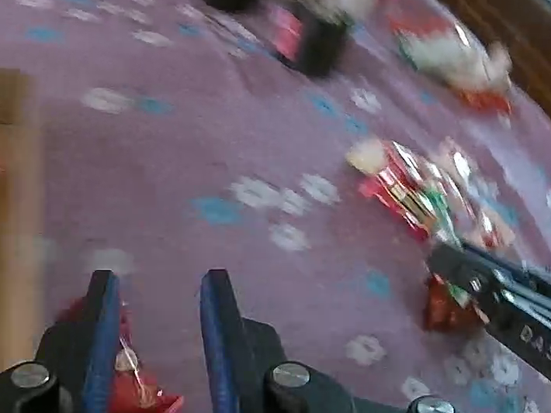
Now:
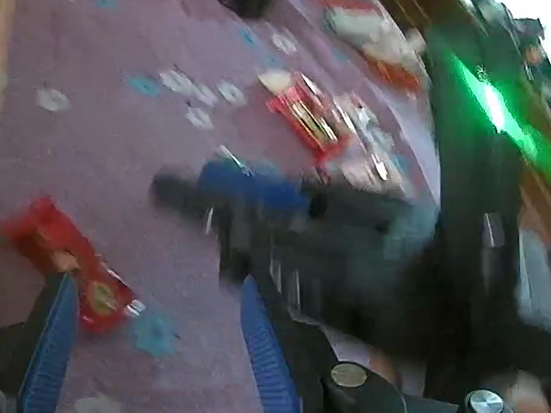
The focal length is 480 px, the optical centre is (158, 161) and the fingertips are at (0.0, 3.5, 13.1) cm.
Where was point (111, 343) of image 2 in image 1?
out of view
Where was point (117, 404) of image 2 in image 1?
out of view
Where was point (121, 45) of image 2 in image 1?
[180, 160]
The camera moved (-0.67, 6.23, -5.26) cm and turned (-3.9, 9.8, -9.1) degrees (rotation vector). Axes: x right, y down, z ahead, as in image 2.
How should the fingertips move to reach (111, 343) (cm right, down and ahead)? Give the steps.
In image 1: out of view, so can't triangulate
Estimated depth ~ 19.8 cm
Right of the camera ~ -2.1 cm
Down from the camera ~ 8.0 cm
Offset = (right, down, depth) - fingertips = (-2.1, 8.0, 19.8) - (0.0, 3.5, 13.1) = (-2.1, 4.5, 6.7) cm
If I closed now, would that point be between the fingertips? no
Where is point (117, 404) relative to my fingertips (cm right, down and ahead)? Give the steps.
In image 1: out of view, so can't triangulate
Estimated depth ~ 18.0 cm
Right of the camera ~ -1.7 cm
Down from the camera ~ 10.1 cm
Offset = (right, down, depth) - fingertips = (-1.7, 10.1, 18.0) - (0.0, 3.5, 13.1) = (-1.7, 6.6, 4.9) cm
If I closed now, would that point be between the fingertips? no
